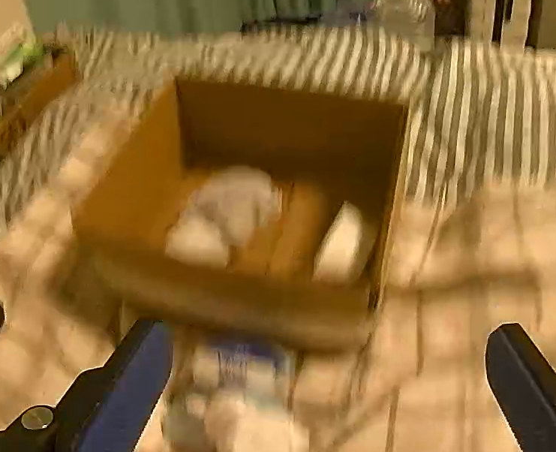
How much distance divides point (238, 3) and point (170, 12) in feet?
2.477

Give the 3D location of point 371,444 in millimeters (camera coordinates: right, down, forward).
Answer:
(51, 128, 245)

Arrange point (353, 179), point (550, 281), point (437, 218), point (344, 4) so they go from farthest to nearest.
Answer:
1. point (344, 4)
2. point (353, 179)
3. point (437, 218)
4. point (550, 281)

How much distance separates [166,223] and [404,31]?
1.516 meters

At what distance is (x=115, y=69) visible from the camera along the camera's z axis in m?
0.567

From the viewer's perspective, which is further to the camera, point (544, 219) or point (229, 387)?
point (544, 219)

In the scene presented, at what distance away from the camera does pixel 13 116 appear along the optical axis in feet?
1.894

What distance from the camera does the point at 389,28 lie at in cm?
162.3

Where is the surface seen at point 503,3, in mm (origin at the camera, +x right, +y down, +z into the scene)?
(935, -937, 1619)

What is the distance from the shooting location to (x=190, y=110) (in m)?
0.433

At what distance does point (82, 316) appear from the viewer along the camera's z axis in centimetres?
36.5

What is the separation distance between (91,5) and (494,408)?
52.04 inches

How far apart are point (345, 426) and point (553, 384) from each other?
0.704ft

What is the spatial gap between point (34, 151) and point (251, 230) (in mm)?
348

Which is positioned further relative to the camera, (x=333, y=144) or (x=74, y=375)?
(x=333, y=144)

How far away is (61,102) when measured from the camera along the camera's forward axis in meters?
0.549

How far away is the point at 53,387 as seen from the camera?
0.330 metres

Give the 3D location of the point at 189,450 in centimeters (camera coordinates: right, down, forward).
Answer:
(-6.3, 15.2, 28.5)

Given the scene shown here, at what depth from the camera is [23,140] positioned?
0.558 m

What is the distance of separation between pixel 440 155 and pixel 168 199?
0.277m

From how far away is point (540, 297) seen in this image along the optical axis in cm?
30.1

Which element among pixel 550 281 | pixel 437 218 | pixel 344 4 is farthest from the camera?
pixel 344 4

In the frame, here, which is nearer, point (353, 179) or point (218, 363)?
point (218, 363)
